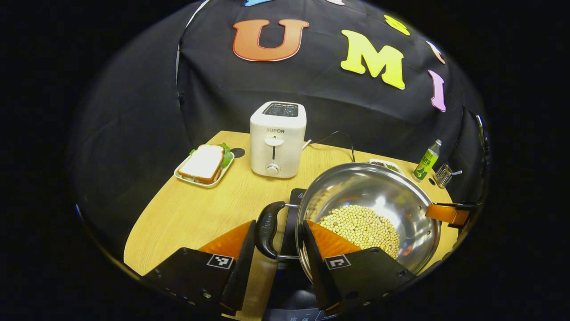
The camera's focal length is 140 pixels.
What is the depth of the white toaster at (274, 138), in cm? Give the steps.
Physical size ≈ 10.0 cm
Edges: (250, 136), (303, 141)
Size in pixels = √((303 - 250)² + (141 - 136)²) = 53 px
Depth = focal length · physical size / size in pixels = 140 · 10.0 / 53 = 26.4 cm
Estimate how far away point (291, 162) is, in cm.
29.6
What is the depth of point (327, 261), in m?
0.065
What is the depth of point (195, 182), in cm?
26.8
